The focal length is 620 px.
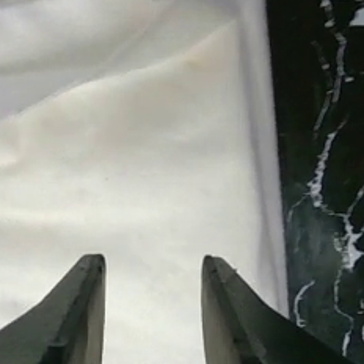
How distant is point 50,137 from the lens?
0.684 feet

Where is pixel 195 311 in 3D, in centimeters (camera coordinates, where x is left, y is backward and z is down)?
(-0.5, -22.8, 4.8)

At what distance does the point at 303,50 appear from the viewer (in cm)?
20.0

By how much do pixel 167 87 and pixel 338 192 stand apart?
7.0 cm

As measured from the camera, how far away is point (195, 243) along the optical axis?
0.715 feet

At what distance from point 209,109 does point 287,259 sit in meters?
0.07

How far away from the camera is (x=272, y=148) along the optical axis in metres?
0.21

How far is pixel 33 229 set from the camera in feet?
0.74

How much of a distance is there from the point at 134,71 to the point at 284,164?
0.06m

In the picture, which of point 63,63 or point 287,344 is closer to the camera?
point 287,344

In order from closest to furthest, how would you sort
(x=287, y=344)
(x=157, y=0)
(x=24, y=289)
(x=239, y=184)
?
(x=287, y=344) < (x=157, y=0) < (x=239, y=184) < (x=24, y=289)

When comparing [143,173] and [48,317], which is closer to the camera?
[48,317]

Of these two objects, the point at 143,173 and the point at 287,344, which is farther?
the point at 143,173

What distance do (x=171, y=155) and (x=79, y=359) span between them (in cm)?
11.6

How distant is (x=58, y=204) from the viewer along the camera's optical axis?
22.0 centimetres

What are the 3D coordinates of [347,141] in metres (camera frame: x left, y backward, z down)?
(-0.055, -0.208, -0.013)

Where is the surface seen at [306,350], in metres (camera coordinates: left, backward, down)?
(-0.018, -0.089, 0.024)

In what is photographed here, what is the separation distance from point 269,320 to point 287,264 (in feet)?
0.43

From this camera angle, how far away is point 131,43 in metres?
0.19

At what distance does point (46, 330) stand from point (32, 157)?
12.5 cm

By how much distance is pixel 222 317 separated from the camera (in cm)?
11.0

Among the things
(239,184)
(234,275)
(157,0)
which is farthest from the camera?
(239,184)

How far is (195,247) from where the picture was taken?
0.716ft
